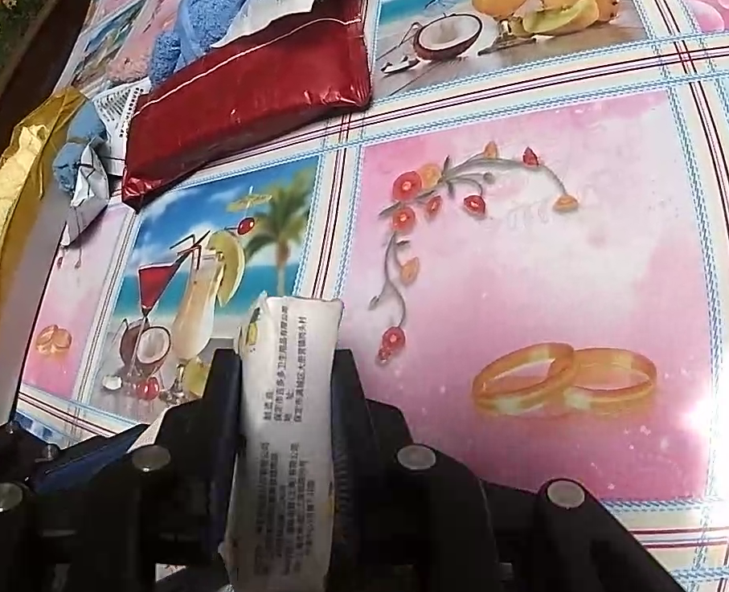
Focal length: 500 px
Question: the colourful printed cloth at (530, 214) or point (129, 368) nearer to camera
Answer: The colourful printed cloth at (530, 214) is in front.

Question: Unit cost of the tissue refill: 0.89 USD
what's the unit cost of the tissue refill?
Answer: 0.89 USD

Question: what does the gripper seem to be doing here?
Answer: Picking up or moving a small packet

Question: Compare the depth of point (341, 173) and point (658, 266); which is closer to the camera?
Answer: That would be point (658, 266).

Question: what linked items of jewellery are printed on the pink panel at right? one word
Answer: Rings

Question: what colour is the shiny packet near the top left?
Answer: The shiny packet is red.

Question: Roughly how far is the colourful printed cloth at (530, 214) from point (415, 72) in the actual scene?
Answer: I get 8.9 centimetres.

